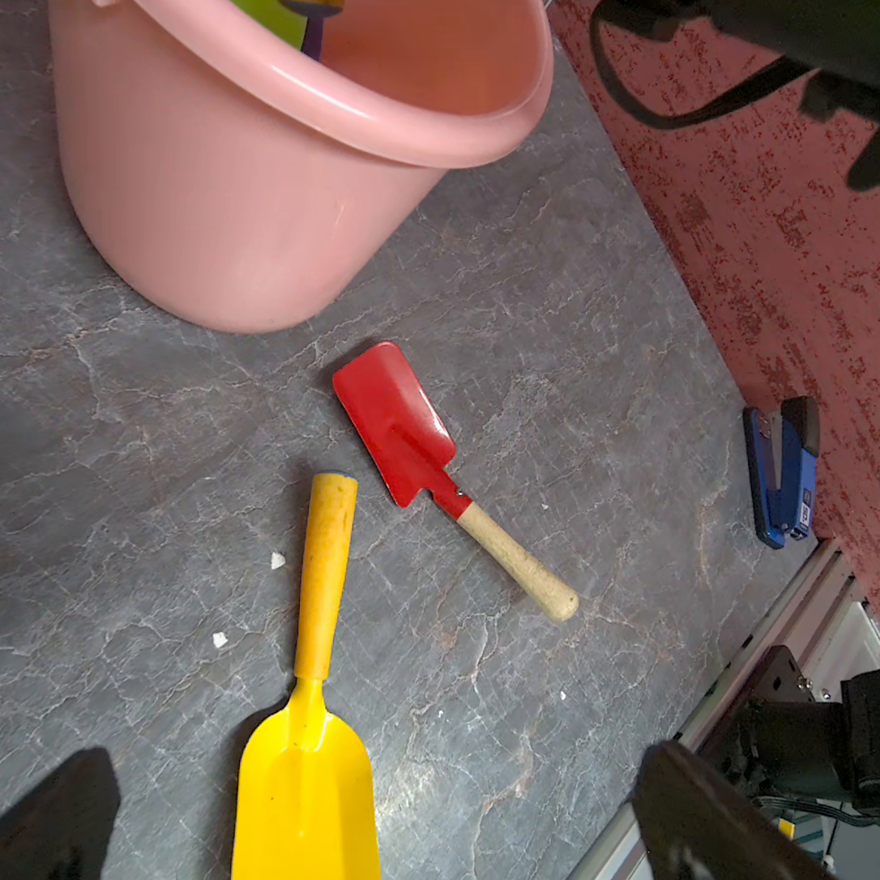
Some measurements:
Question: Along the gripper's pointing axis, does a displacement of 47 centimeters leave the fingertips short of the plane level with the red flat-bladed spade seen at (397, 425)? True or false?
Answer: false

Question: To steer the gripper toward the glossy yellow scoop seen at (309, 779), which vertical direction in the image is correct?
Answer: down

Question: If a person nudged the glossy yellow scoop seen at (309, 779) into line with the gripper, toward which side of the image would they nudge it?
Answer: right

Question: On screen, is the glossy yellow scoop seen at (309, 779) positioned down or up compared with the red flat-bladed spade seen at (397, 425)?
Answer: down

